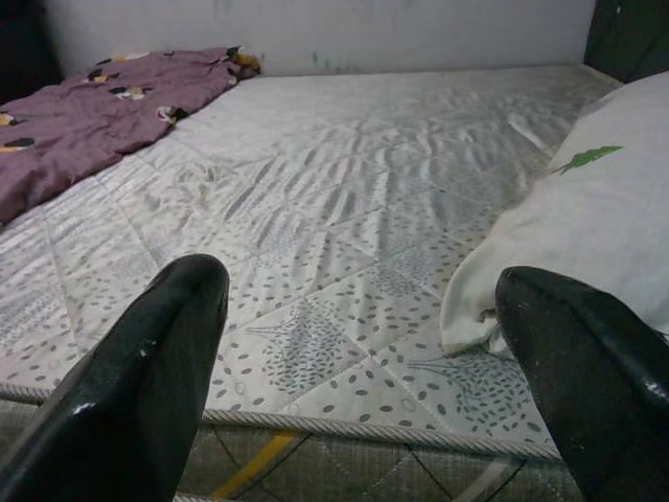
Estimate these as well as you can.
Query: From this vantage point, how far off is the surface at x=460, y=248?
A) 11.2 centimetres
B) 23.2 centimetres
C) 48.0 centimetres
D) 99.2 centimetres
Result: C)
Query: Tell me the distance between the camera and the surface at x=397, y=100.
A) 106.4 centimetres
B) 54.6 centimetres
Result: A)
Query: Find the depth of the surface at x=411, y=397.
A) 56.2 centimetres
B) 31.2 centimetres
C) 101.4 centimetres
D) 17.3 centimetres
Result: B)
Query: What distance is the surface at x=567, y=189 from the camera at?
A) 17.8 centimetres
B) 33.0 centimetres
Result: B)
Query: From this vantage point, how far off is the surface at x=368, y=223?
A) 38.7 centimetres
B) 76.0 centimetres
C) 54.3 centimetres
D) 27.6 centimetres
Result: C)
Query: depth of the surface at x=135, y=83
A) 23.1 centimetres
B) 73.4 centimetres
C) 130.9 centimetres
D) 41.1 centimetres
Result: C)
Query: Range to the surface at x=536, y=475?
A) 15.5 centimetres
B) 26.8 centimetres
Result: B)
